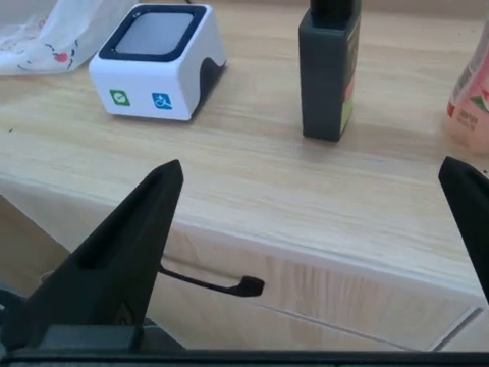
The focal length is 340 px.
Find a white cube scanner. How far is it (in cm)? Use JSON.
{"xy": [158, 64], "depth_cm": 29.4}
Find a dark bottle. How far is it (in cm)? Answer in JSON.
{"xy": [329, 25], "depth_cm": 22.4}
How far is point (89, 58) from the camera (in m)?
0.422
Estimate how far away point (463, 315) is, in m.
0.247
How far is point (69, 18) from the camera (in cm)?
37.8
